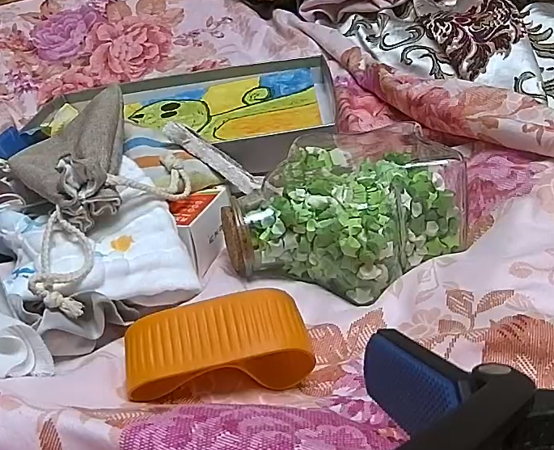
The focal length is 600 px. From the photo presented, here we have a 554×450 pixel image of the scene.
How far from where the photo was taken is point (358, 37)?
794mm

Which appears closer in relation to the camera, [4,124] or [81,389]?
[81,389]

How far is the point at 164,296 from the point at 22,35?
2.331ft

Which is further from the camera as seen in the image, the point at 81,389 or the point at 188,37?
the point at 188,37

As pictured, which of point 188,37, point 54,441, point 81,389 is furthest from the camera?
point 188,37

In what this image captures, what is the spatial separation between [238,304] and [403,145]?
0.185 metres

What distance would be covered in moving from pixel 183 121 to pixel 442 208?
1.271ft

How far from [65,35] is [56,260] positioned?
26.00 inches

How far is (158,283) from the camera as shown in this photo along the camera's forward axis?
366mm

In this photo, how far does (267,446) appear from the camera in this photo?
0.241m

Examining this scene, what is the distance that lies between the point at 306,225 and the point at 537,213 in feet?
0.518

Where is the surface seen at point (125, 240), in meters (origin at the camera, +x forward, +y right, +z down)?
(0.383, -0.098, 0.010)

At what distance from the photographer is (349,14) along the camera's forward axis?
84.8 cm

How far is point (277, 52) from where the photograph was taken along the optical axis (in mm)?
841

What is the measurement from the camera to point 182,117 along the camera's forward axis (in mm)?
701

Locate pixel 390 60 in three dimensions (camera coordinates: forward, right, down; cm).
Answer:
(69.1, 13.9, -19.2)

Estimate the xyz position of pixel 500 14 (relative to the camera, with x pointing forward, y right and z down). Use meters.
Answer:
(0.580, 0.245, -0.216)

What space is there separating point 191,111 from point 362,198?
379mm

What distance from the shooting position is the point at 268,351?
29.6 centimetres

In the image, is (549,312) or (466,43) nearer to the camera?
(549,312)

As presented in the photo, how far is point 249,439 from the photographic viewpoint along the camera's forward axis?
0.800 ft

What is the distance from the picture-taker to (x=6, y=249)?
0.416m

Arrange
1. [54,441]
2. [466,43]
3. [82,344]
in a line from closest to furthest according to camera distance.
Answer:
[54,441] → [82,344] → [466,43]
